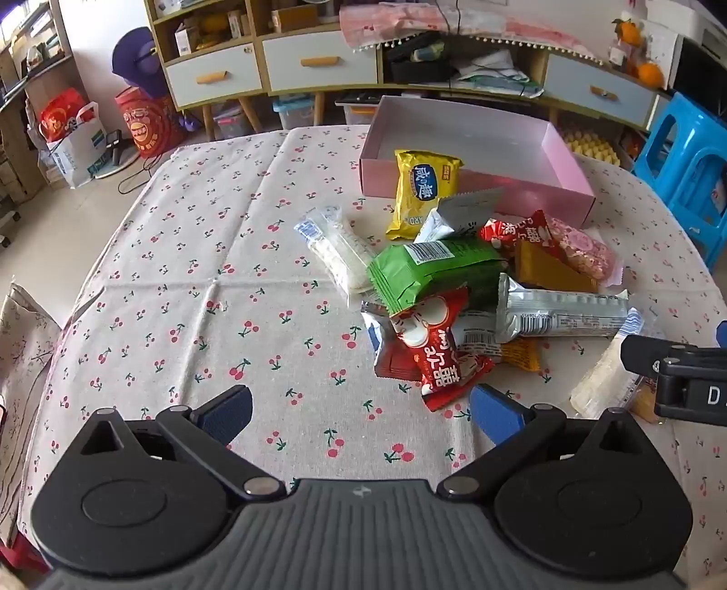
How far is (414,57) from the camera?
2.622 feet

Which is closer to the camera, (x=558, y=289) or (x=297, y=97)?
(x=558, y=289)

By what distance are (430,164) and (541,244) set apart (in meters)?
0.12

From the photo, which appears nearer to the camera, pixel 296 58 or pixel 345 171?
pixel 345 171

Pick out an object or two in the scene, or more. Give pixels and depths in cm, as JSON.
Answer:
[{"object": "red packet", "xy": [439, 350], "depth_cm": 19.6}, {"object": "green pack", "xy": [432, 272], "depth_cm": 21.2}, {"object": "silver bar", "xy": [564, 313], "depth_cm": 21.4}, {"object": "empty pink box", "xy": [568, 164], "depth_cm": 33.6}, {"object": "yellow packet", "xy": [420, 191], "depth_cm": 28.4}, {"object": "cherry-print tablecloth", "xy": [190, 282], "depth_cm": 29.0}]

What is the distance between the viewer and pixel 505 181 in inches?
11.48

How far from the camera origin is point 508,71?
822 millimetres

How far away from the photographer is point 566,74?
74.4cm

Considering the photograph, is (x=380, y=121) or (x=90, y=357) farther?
(x=380, y=121)

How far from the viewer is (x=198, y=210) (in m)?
0.35

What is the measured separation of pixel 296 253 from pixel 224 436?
0.22 metres

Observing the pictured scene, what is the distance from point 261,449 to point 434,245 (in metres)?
0.18

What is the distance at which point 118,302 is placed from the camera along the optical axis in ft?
0.93

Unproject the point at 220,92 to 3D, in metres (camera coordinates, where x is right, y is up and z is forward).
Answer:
(-0.498, 0.766, 0.945)

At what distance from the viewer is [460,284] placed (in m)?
0.22

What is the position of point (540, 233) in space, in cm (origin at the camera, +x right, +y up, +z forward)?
(15.8, 6.7, 26.4)

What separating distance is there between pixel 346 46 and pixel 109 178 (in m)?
1.21

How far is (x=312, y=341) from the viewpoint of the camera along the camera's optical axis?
0.25m
